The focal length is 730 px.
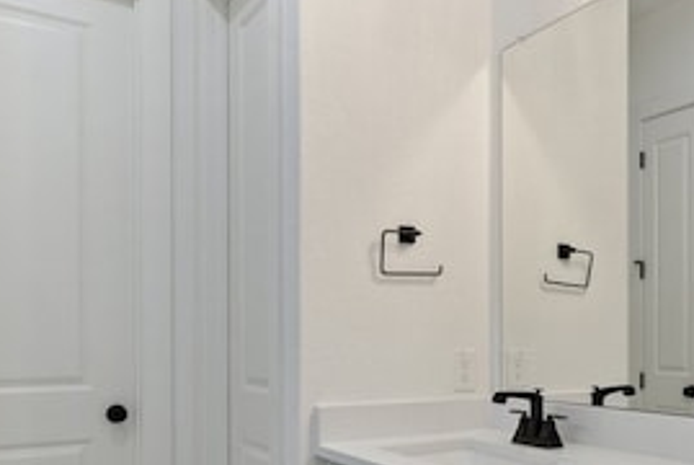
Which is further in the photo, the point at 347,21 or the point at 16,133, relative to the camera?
the point at 16,133

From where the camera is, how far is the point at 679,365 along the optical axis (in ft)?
4.89

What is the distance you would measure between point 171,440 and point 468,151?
4.49 feet

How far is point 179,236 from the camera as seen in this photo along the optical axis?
8.72 ft

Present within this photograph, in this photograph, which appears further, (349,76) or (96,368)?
(96,368)

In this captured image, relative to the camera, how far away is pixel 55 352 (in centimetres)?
255

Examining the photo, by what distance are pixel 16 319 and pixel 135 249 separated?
1.32 feet

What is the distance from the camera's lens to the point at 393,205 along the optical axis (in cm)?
199

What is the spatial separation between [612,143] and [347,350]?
2.78ft

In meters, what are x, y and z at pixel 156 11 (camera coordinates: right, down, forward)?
(-0.58, -0.69, 2.78)

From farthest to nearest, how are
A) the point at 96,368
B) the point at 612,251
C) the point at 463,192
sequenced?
the point at 96,368
the point at 463,192
the point at 612,251

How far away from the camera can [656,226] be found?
162 centimetres

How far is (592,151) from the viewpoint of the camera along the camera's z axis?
1.87 meters

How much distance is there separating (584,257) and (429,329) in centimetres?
46

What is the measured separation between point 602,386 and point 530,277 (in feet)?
1.29

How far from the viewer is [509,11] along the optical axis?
215 cm

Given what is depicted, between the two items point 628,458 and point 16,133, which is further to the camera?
point 16,133

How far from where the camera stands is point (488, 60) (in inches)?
86.7

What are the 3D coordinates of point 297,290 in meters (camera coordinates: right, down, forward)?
(-0.10, 0.15, 1.85)

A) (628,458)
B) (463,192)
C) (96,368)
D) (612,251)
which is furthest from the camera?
(96,368)

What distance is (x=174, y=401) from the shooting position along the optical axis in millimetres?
2562

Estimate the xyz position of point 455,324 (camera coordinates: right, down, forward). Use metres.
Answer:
(0.30, 0.25, 2.01)

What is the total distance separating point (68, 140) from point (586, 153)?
166 cm
